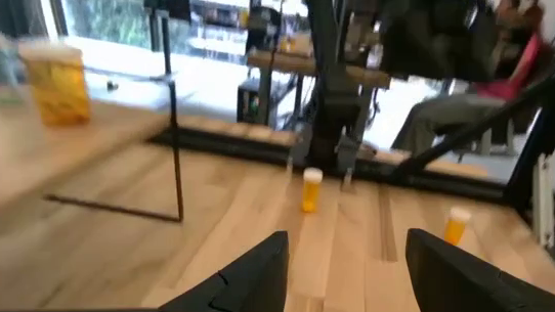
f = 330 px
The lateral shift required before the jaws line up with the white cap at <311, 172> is 1.9 centimetres left.
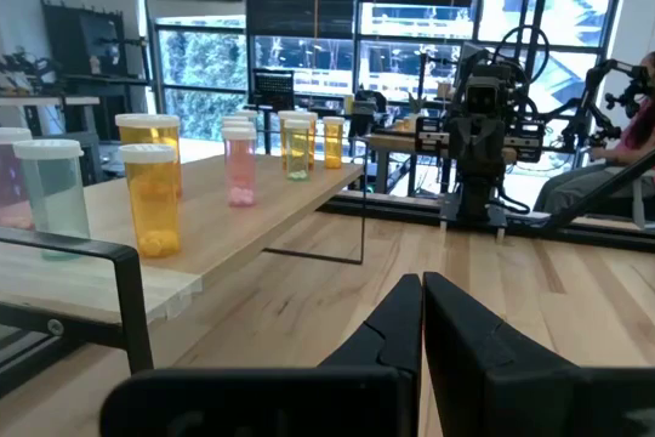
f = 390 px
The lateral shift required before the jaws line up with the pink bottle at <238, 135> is 12.5 centimetres left.
